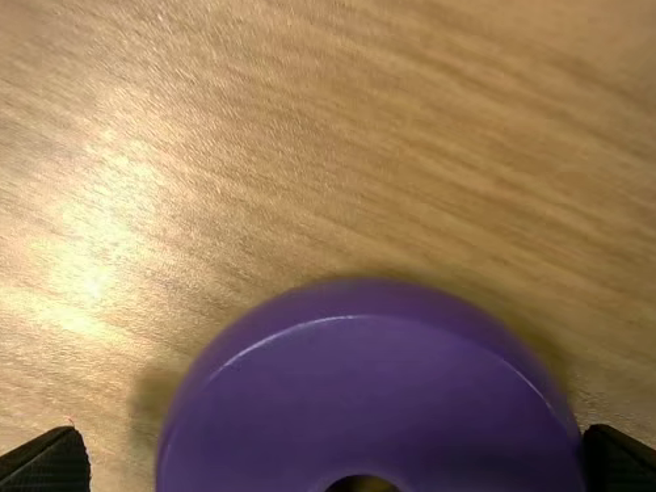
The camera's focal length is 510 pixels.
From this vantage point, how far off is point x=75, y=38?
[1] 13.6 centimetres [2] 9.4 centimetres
2
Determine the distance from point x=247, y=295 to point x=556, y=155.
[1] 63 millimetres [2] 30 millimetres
1
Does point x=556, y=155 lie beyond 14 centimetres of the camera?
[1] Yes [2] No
2
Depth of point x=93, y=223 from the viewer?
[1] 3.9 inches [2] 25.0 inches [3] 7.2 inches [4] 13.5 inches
1
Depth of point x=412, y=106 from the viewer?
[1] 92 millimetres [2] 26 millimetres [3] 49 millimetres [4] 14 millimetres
1
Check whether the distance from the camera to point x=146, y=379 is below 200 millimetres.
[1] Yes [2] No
1
